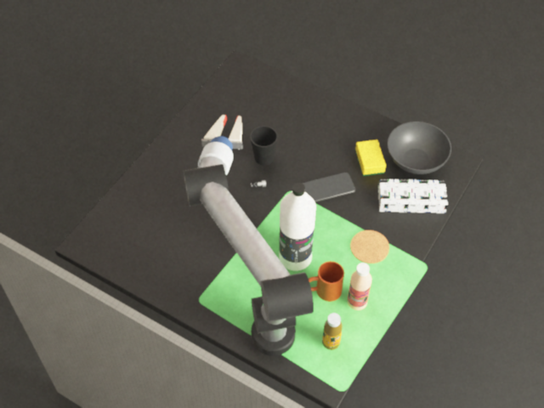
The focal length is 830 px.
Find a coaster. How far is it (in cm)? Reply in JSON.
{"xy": [370, 246], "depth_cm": 224.1}
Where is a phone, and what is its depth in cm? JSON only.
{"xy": [330, 187], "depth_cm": 235.2}
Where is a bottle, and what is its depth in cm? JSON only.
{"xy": [359, 287], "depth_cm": 204.1}
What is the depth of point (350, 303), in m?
2.12
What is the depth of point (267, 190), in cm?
235.5
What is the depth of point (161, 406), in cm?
212.0
